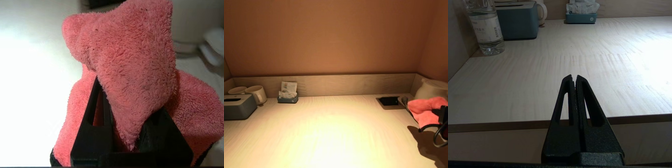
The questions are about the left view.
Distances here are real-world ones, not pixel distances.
Input: Work out how far the spot at [215, 19] is from the spot at [6, 148]. Roughly is fine.
Output: 39 centimetres
Input: Work out how far the spot at [33, 111] is from the spot at [217, 51]. Roughly is fine.
Output: 32 centimetres
Input: Work out how far the spot at [55, 43] is from the spot at [21, 104]. Roughly is fine.
Output: 15 centimetres
